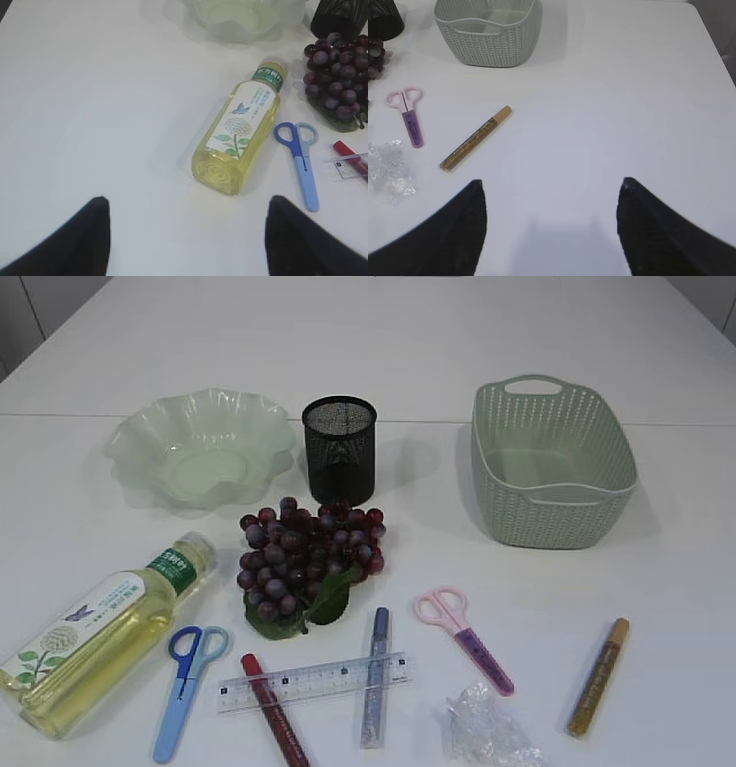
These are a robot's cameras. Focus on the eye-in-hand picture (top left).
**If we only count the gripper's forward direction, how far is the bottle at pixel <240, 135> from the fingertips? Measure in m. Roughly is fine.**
0.24 m.

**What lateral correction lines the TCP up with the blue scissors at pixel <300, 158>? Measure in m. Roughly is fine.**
0.14 m right.

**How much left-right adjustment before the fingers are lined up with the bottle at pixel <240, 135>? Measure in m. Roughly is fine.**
0.06 m right.

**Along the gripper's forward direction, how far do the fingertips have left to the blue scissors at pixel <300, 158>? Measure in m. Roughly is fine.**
0.28 m.

